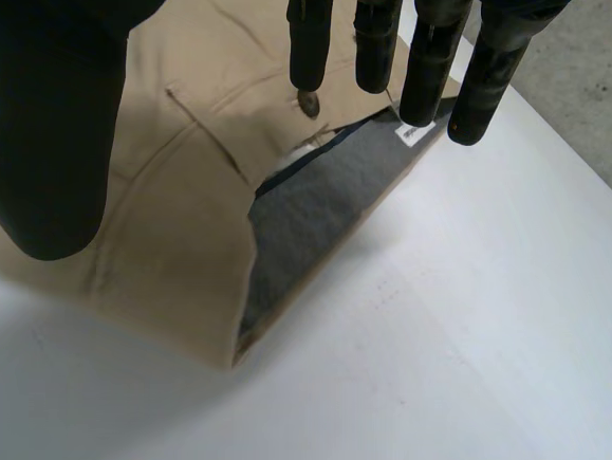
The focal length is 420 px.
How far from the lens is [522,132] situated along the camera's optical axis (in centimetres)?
52.1

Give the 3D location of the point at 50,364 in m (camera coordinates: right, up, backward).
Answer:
(-0.072, -0.038, -0.114)

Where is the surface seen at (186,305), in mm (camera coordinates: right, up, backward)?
(-42, -26, -146)

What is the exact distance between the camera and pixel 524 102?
634mm

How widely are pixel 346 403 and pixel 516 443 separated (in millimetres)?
98

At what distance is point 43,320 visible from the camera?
0.393ft

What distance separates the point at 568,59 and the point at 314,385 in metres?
0.651

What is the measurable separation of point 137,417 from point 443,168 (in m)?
0.276

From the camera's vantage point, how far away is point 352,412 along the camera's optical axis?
15.7cm

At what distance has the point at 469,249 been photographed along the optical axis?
0.890ft

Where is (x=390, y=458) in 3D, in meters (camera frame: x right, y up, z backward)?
(0.031, -0.084, -0.154)

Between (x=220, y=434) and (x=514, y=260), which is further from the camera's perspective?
(x=514, y=260)

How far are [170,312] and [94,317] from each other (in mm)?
24

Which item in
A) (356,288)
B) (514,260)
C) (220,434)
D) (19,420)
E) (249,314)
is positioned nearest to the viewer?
(19,420)

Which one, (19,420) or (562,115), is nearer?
(19,420)

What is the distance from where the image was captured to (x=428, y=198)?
11.12 inches

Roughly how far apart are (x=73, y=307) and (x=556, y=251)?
359 millimetres

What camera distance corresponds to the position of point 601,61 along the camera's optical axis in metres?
0.574

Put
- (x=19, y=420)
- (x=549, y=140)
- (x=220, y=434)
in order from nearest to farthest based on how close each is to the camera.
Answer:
(x=19, y=420), (x=220, y=434), (x=549, y=140)

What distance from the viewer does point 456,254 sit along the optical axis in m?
0.258

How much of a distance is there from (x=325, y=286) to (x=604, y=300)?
29.0 centimetres

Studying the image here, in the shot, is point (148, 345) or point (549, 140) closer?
point (148, 345)

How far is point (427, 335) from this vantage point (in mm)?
203
